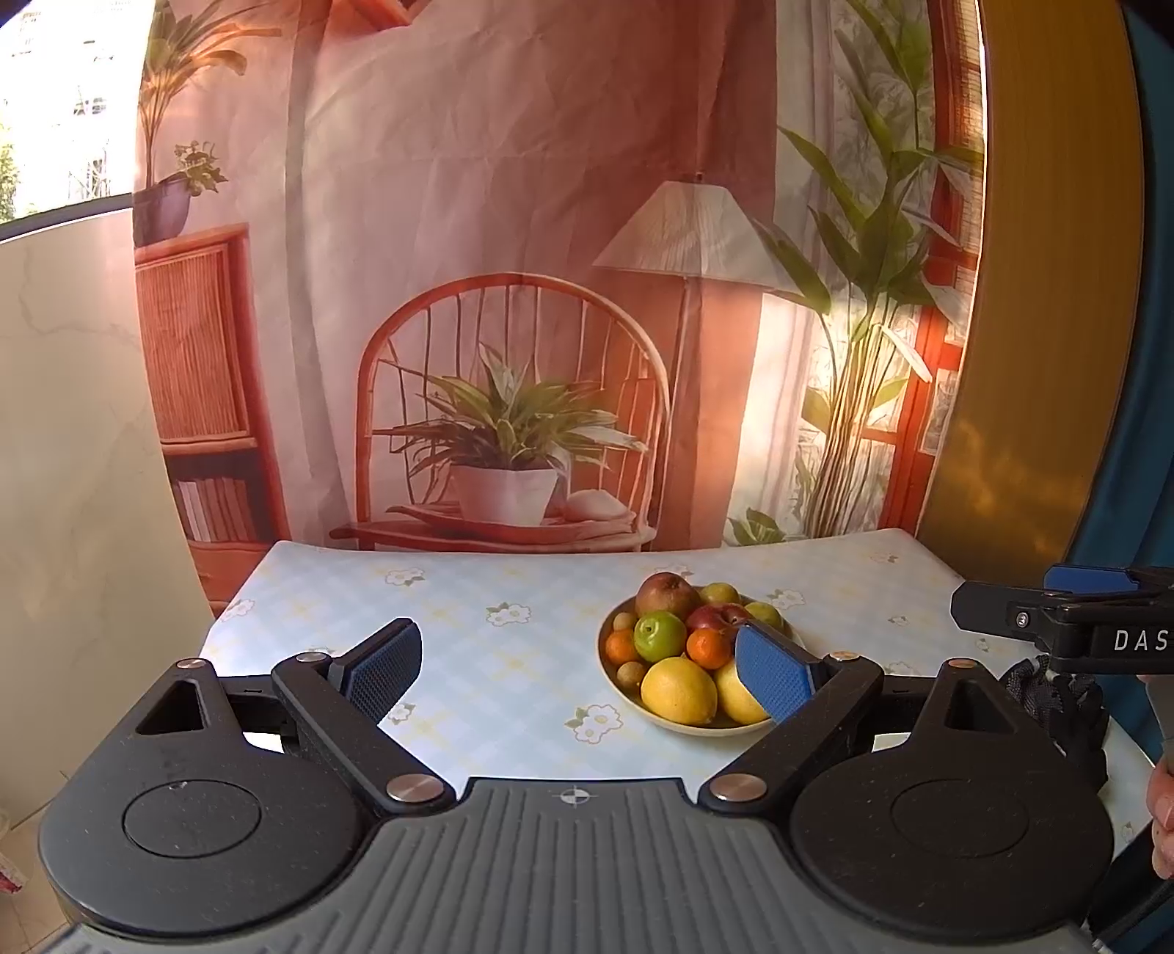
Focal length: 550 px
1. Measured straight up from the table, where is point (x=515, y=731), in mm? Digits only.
0
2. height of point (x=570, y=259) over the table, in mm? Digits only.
335
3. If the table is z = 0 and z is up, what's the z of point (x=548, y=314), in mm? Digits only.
267
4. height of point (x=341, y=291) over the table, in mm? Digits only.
304
